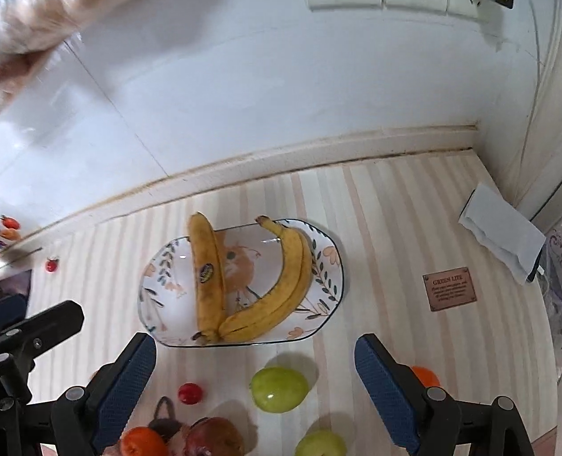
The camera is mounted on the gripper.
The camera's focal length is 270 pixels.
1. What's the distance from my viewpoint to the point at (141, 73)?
26.5 centimetres from the camera.
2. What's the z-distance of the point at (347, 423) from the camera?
24.5 centimetres.
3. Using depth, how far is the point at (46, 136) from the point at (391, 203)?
That's roughly 53.0 centimetres.
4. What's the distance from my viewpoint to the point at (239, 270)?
About 36.0 centimetres.
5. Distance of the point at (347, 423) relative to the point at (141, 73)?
About 47.6 centimetres.
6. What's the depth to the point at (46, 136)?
28.9 centimetres or so.
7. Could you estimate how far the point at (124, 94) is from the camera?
It's about 28.3 centimetres away.
